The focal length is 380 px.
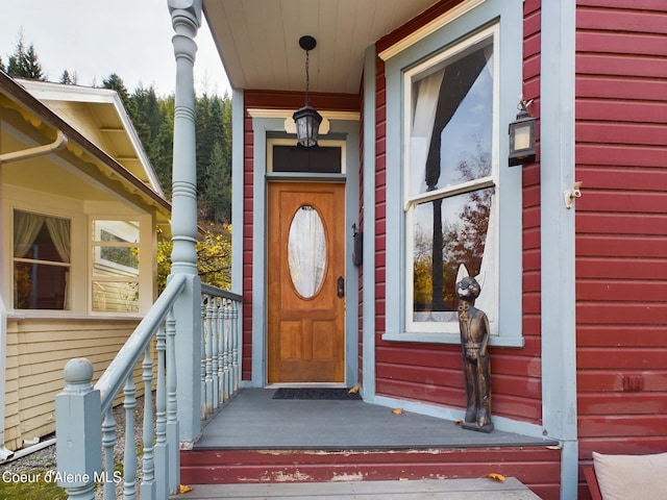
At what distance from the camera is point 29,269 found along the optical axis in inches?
175

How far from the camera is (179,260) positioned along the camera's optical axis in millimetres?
1882

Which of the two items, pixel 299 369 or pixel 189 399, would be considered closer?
pixel 189 399

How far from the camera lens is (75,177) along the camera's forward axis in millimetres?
4375

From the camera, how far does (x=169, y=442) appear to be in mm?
1637

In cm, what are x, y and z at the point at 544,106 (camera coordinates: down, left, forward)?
(-74, -109, 196)

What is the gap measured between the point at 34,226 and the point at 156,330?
4106 mm

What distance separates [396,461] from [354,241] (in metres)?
1.78

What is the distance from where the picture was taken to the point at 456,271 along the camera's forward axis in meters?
2.29

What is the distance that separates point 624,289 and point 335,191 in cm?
228

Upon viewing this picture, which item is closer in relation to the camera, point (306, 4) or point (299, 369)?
point (306, 4)

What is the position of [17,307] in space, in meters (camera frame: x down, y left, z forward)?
(0.65, 3.57, 4.26)

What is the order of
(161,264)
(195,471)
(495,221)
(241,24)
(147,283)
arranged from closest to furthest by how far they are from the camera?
(195,471) → (495,221) → (241,24) → (147,283) → (161,264)

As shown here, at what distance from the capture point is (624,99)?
1944 millimetres

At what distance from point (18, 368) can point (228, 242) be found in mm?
7094

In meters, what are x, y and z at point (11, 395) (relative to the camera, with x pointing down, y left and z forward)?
(1.30, 2.88, 3.38)

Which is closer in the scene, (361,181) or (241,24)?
(241,24)

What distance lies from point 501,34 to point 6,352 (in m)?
4.57

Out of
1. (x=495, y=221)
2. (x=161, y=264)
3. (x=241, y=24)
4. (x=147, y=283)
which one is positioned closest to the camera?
(x=495, y=221)

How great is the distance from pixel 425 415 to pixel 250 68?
2913 millimetres

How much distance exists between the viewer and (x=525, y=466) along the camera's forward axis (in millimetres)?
1790

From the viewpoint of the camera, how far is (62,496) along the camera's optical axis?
2484mm

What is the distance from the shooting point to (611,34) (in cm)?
195
